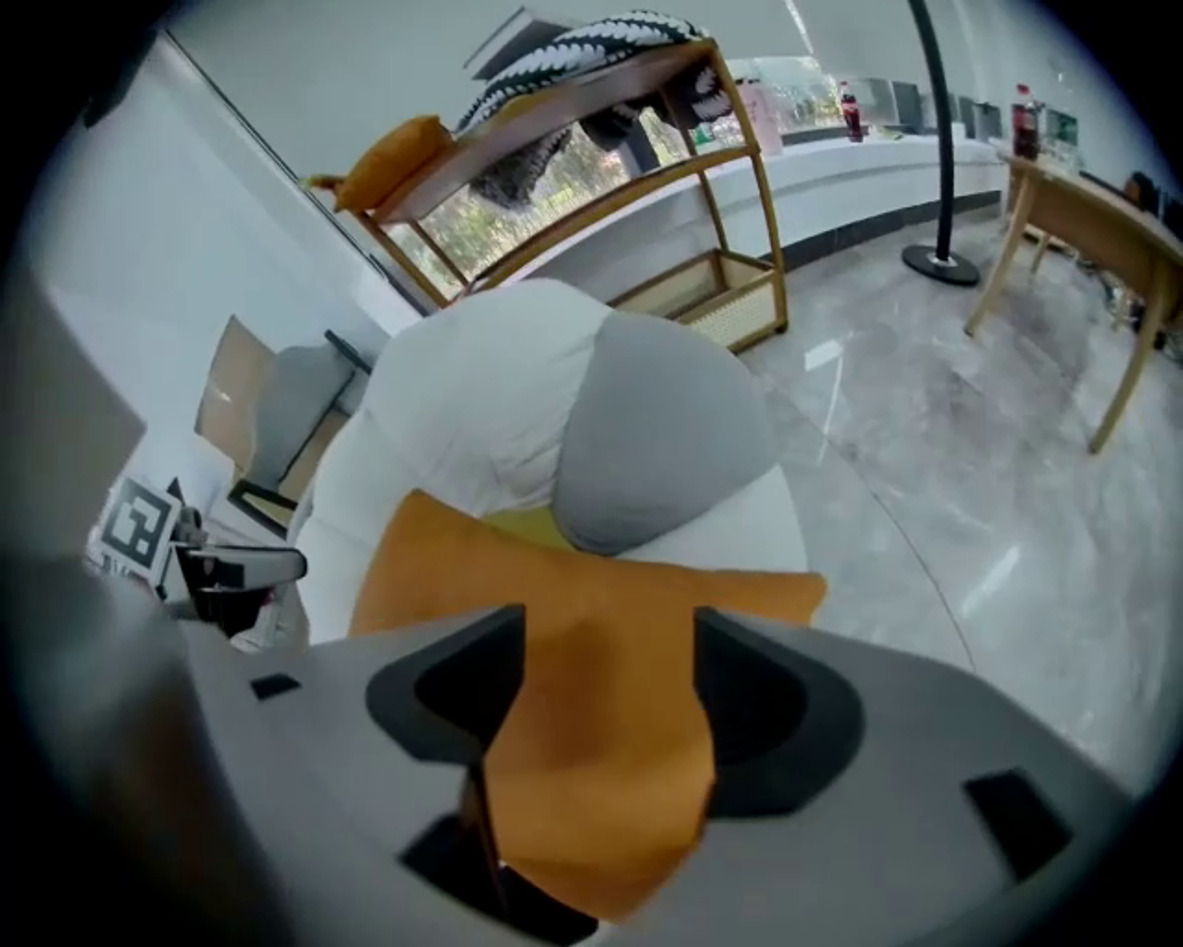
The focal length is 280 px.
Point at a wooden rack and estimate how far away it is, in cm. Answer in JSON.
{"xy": [725, 295], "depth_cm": 51.0}
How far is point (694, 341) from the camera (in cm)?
28.3
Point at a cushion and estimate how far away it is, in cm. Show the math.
Pixel: (625, 485)
Endpoints: (634, 546), (707, 338)
Size in pixels = sqrt((707 - 634)**2 + (546 - 338)**2) = 220 px
Physical size ~ 25.1 cm
Depth = focal length * physical size / size in pixels = 280 * 25.1 / 220 = 31.9 cm
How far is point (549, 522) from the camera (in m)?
0.439
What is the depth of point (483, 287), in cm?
40.6
